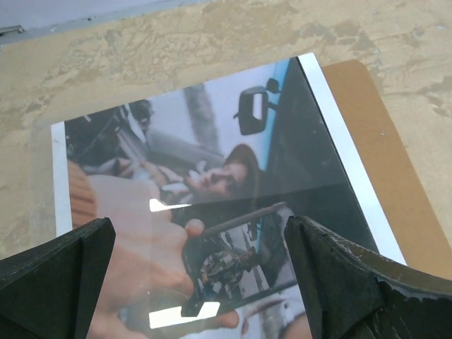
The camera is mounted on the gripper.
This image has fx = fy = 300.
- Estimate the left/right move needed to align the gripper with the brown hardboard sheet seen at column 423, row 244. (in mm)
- Roughly 182 mm right.
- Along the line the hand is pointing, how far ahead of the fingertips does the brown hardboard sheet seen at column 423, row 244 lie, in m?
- The brown hardboard sheet seen at column 423, row 244 is 0.045 m ahead.
